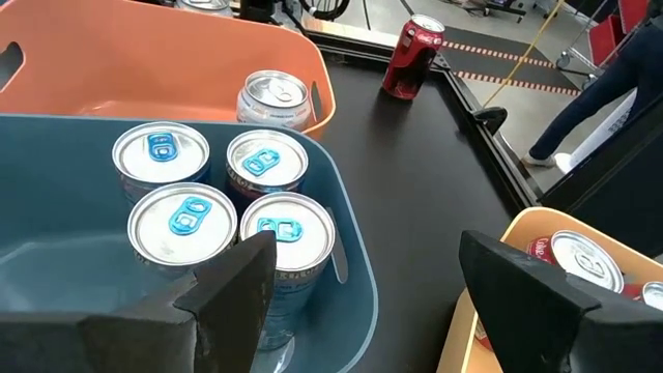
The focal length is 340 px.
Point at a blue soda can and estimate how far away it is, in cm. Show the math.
Position in the image: (182, 218)
Edge pixels: (135, 252), (227, 198)
Size in the image = √((227 − 135)² + (252 − 198)²) = 107 px
Physical size ≈ 5.1 cm
Depth = focal length × physical size ÷ size in the image = 340 × 5.1 ÷ 107 = 16.2 cm
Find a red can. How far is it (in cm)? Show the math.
Position in the image: (422, 34)
Edge pixels: (395, 48), (428, 65)
Size in the image = √((428 − 395)² + (65 − 48)²) = 37 px
Physical size ≈ 5.7 cm
Depth = focal length × physical size ÷ size in the image = 340 × 5.7 ÷ 37 = 52.4 cm
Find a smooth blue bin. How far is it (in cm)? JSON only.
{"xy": [65, 207], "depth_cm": 26.3}
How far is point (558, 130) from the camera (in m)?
1.857
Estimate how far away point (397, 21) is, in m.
3.003
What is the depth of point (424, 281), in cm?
35.0
